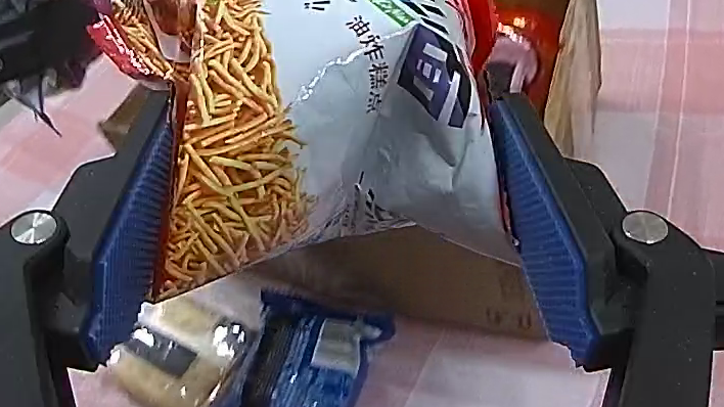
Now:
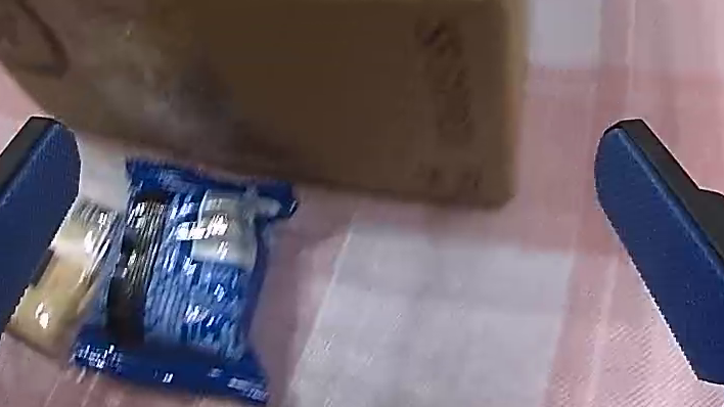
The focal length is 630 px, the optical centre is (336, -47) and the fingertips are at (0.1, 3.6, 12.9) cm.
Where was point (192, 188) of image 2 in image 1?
[314, 315]
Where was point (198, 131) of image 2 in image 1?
[320, 273]
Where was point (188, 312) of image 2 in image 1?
[305, 403]
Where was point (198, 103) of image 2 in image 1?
[321, 253]
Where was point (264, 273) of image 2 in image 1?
[364, 380]
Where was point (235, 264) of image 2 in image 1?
[344, 371]
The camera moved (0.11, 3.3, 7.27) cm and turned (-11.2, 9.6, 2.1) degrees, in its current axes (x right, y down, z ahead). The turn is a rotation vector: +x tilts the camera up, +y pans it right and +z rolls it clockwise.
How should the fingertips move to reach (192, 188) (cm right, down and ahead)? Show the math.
Match in image 1: (314, 315)
Lens distortion: too large to triangulate
Estimated depth: about 20.9 cm
Right of the camera: about -5.1 cm
Down from the camera: about 8.4 cm
From the fingertips = (right, down, depth) - fingertips = (-5.1, 8.4, 20.9) - (0.1, 3.6, 12.9) = (-5.2, 4.8, 8.0) cm
Would the fingertips close on that exact spot? no
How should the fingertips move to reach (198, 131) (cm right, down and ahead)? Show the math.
Match in image 1: (320, 273)
Lens distortion: too large to triangulate
Estimated depth: about 22.1 cm
Right of the camera: about -5.1 cm
Down from the camera: about 6.6 cm
From the fingertips = (right, down, depth) - fingertips = (-5.1, 6.6, 22.1) - (0.1, 3.6, 12.9) = (-5.2, 3.0, 9.2) cm
Would the fingertips close on that exact spot? no
